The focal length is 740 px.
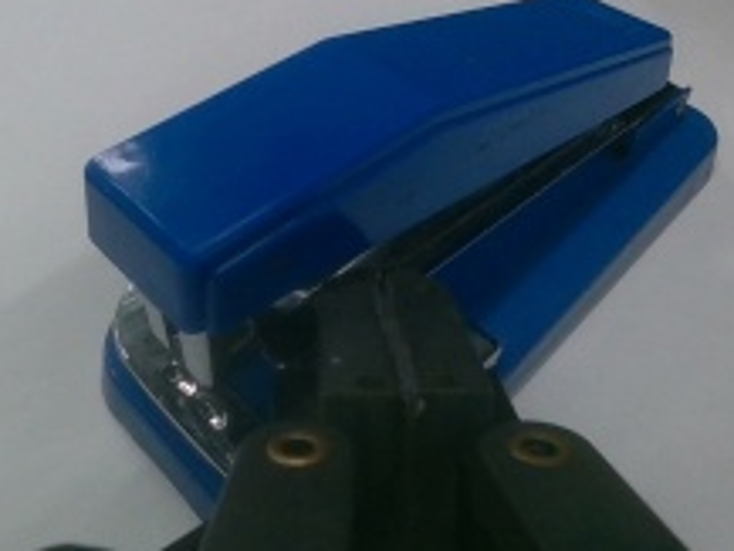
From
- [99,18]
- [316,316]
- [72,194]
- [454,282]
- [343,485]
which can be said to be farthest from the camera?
[99,18]

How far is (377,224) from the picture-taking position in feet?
0.276

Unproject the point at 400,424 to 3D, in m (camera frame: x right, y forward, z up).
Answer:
(0.003, 0.073, -0.015)

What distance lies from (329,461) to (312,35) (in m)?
0.158

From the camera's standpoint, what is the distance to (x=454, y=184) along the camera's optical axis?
0.094 meters

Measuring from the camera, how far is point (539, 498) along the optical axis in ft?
0.207

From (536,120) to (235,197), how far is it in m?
0.044

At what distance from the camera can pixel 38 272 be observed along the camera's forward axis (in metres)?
0.145

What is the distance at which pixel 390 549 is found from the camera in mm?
73

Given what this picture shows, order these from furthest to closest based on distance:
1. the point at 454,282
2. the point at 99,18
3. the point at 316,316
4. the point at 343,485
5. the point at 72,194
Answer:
the point at 99,18 > the point at 72,194 > the point at 454,282 > the point at 316,316 > the point at 343,485

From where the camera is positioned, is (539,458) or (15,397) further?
(15,397)

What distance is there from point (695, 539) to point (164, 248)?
0.094m

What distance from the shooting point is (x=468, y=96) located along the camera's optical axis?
9.1cm

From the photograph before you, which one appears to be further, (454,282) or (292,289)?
(454,282)

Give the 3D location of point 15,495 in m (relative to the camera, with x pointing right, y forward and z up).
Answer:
(-0.058, 0.115, -0.036)

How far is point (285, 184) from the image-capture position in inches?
3.14

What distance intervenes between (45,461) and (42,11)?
0.142 m

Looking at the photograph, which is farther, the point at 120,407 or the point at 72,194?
the point at 72,194

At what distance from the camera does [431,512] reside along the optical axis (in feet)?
0.241

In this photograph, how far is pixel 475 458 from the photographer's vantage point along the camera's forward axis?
0.227ft

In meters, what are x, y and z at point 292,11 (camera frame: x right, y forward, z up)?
(-0.021, 0.207, 0.074)

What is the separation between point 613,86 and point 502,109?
0.038 metres

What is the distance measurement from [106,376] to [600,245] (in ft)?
0.307
